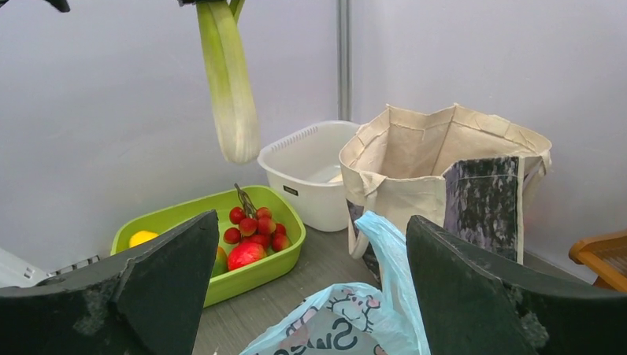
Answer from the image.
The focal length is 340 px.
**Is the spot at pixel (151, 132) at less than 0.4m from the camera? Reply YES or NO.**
NO

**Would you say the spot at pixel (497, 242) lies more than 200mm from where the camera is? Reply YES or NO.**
YES

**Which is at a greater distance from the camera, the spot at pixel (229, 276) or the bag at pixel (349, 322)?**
It's the spot at pixel (229, 276).

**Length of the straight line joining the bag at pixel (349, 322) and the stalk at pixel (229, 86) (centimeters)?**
Roughly 30.8cm.

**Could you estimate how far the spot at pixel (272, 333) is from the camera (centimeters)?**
Somewhere near 31.1cm.

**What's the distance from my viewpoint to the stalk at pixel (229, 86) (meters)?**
About 0.402m from the camera.

